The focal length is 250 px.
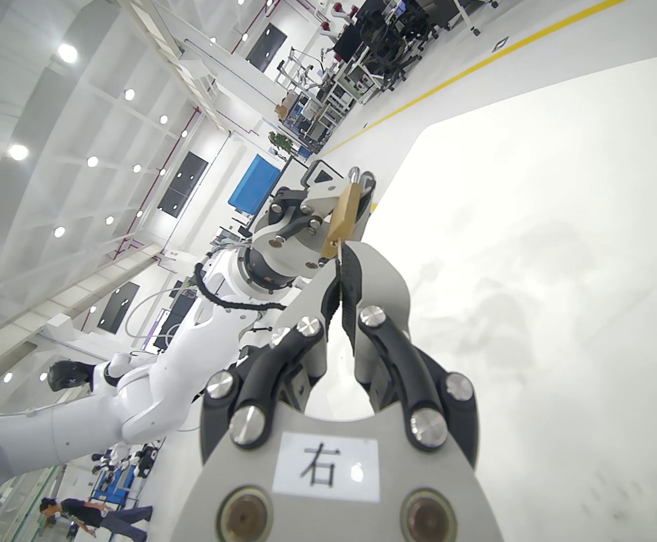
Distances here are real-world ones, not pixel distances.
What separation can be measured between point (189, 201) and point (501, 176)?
21.470ft

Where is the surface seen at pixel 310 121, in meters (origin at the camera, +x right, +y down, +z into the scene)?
(-0.518, -3.175, 5.698)

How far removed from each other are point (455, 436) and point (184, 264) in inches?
257.40

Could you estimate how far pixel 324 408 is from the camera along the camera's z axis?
41.4 centimetres

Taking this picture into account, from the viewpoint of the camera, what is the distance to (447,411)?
64 millimetres

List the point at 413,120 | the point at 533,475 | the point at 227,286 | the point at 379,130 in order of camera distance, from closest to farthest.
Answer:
the point at 533,475, the point at 227,286, the point at 413,120, the point at 379,130

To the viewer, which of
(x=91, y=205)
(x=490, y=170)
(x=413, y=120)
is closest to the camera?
(x=490, y=170)

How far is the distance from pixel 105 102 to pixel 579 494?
540.4 cm

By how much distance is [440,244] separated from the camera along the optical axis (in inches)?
14.26

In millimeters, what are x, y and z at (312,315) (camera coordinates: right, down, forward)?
(-7, 22, 93)

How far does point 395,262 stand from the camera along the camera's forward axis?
433 mm

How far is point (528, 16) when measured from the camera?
167.3cm

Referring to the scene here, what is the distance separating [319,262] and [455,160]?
355mm

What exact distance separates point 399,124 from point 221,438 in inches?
133.76

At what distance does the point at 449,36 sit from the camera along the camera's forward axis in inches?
115.87

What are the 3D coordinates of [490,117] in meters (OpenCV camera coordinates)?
(0.263, -0.232, 0.397)

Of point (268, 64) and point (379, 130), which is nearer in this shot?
point (379, 130)

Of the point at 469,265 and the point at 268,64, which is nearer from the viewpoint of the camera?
the point at 469,265

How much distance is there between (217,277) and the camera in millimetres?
281

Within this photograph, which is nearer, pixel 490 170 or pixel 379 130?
pixel 490 170

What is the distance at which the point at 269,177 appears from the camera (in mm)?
2073

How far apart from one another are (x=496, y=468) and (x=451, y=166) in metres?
0.42

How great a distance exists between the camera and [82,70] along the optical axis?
272.2 cm
